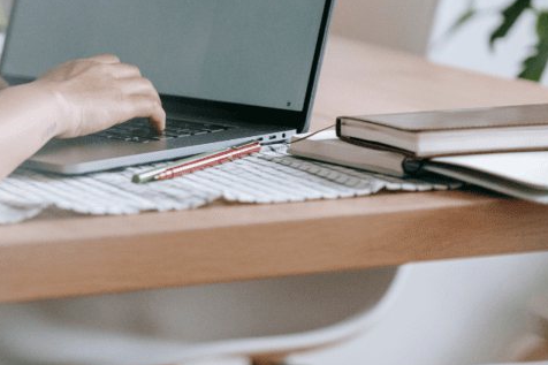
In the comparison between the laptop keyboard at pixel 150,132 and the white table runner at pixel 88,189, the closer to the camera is the white table runner.
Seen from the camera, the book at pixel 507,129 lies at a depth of 116.5 cm.
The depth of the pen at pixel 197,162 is 118.9 cm.
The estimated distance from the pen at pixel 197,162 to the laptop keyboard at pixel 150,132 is 12.0 cm.
